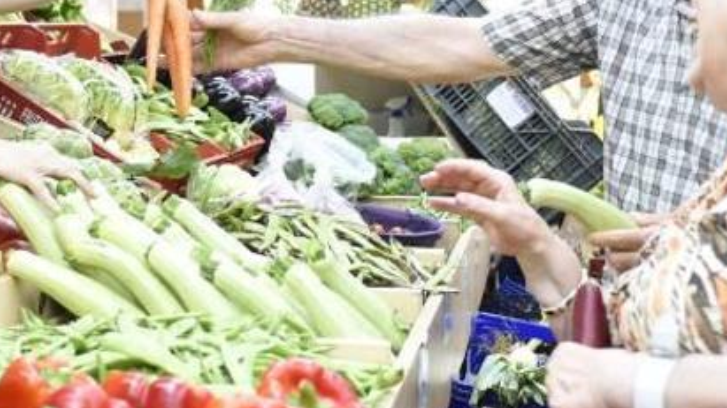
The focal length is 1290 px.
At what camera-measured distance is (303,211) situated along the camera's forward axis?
3668 mm

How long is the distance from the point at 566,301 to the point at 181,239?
98cm

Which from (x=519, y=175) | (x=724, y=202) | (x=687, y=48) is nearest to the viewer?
(x=724, y=202)

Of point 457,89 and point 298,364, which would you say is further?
point 457,89

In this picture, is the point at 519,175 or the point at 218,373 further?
the point at 519,175

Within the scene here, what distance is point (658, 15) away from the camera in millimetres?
3088

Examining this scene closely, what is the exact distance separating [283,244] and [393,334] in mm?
567

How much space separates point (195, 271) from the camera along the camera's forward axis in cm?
272

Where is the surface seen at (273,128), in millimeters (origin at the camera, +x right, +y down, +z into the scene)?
(-353, -297, 5054)

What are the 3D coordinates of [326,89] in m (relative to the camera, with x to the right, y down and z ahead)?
(-0.20, -0.61, 6.86)

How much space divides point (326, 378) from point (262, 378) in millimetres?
160

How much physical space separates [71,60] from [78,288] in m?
1.94

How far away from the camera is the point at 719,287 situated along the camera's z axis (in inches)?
74.1

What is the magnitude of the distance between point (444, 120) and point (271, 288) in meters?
2.99

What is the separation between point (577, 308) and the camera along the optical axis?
2103mm

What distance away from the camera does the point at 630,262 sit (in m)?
2.72

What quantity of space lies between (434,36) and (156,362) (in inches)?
68.6

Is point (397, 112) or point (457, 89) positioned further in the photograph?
point (397, 112)

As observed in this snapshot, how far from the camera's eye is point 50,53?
14.5ft

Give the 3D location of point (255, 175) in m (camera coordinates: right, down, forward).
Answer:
(-0.38, -0.10, 4.51)

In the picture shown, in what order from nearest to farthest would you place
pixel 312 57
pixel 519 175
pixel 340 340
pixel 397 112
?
pixel 340 340
pixel 312 57
pixel 519 175
pixel 397 112

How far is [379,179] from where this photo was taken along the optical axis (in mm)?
5080

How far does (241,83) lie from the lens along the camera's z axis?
5.49 metres
